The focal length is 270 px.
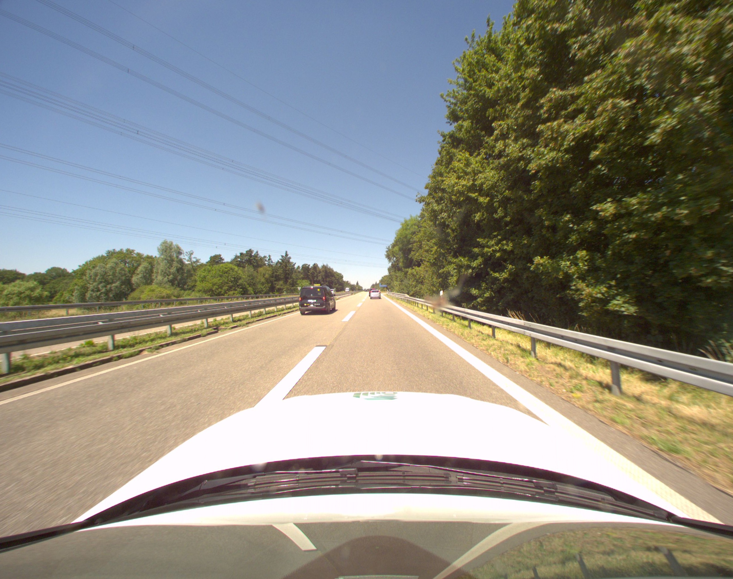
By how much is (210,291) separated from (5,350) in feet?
256

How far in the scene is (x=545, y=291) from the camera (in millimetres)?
8885

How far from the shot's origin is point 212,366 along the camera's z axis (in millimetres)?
5662

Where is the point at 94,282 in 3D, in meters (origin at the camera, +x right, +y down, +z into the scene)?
(-70.35, -1.36, 69.47)

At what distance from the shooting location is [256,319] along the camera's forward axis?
14.1 meters

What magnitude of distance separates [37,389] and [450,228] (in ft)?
47.2

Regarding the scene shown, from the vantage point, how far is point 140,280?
244ft

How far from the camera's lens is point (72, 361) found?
5933mm

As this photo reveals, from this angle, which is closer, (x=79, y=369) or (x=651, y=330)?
(x=79, y=369)

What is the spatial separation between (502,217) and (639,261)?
466 cm

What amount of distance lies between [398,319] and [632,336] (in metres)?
9.27

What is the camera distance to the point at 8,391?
436 centimetres

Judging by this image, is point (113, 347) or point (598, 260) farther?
point (113, 347)

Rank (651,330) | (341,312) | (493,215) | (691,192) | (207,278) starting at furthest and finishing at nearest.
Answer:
(207,278) → (341,312) → (493,215) → (651,330) → (691,192)

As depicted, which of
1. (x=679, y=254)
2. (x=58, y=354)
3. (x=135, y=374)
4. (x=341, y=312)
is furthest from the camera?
(x=341, y=312)

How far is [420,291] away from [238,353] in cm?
3147

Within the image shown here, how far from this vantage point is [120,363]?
241 inches

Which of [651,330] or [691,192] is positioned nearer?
[691,192]

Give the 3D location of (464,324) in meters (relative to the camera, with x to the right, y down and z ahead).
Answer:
(3.71, 1.47, 11.00)

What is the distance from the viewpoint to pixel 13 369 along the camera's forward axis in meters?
5.17

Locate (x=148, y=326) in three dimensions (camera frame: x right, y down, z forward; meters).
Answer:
(-6.45, 1.10, 7.94)

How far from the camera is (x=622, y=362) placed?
143 inches

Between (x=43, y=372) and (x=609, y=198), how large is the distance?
12.0m
